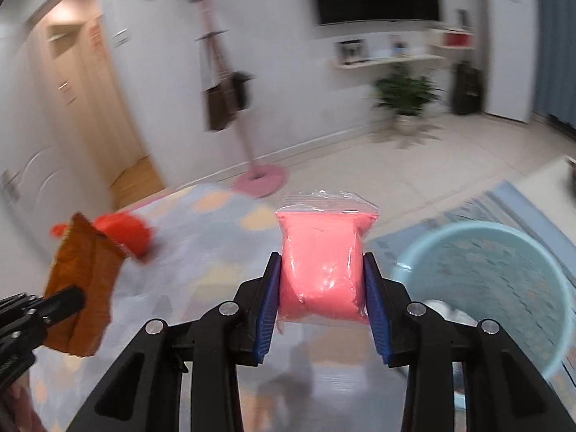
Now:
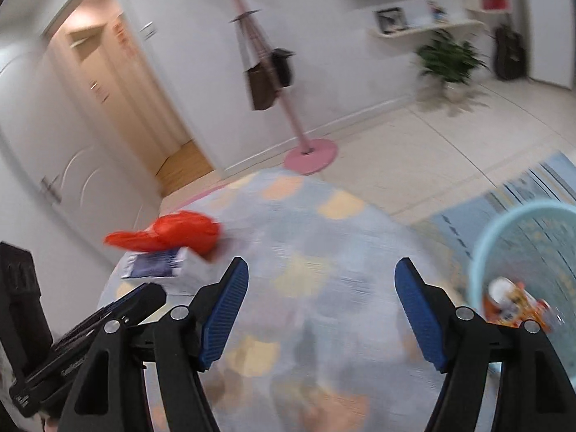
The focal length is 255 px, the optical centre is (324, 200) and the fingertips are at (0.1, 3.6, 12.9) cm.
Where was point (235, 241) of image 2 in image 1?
[166, 247]
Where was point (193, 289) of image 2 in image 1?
[124, 288]
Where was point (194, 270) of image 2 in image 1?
[127, 270]
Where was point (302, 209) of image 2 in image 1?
[228, 220]
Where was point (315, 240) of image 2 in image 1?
[234, 249]
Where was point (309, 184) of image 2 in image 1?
[237, 198]
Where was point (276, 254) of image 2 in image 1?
[200, 260]
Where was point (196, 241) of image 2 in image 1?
[130, 240]
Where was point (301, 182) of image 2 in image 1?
[231, 196]
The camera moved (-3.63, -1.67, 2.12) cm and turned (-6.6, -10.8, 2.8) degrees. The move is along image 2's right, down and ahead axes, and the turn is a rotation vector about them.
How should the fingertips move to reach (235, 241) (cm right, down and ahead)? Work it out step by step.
Same point in image 1: (166, 247)
Lens distortion: too large to triangulate
Estimated depth ≈ 30.4 cm
Right of the camera ≈ -11.1 cm
Down from the camera ≈ 5.2 cm
From the fingertips = (right, down, depth) - fingertips = (-11.1, 5.2, 30.4) - (0.1, 3.6, 12.9) = (-11.2, 1.6, 17.5) cm
Between the fingers? no
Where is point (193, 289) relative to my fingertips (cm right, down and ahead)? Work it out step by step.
Same point in image 1: (124, 288)
Lens distortion: too large to triangulate
Estimated depth ≈ 25.1 cm
Right of the camera ≈ -15.0 cm
Down from the camera ≈ 10.2 cm
From the fingertips = (right, down, depth) - fingertips = (-15.0, 10.2, 25.1) - (0.1, 3.6, 12.9) = (-15.1, 6.6, 12.2) cm
Between the fingers? no
